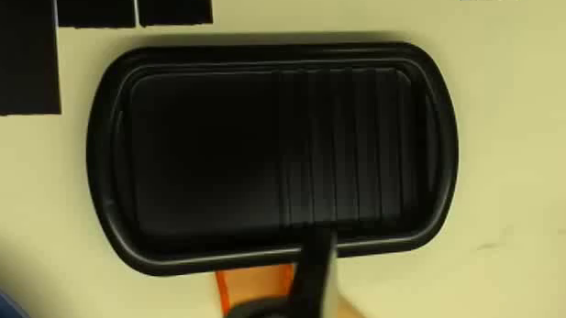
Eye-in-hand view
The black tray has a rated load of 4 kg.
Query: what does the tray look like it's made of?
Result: Probably black plastic
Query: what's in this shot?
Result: A black tray with rounded ends and ridges on its right side sits on a pale surface, with part of a blurry dark gripper and something orange-edged at the bottom and some black pieces at the top left.
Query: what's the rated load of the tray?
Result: The tray is rated for 4 kg.
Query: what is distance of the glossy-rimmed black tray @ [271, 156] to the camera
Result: About 19.5 inches.
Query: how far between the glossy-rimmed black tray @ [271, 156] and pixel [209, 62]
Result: About 3.1 inches.
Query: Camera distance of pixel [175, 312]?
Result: About 19.9 inches.
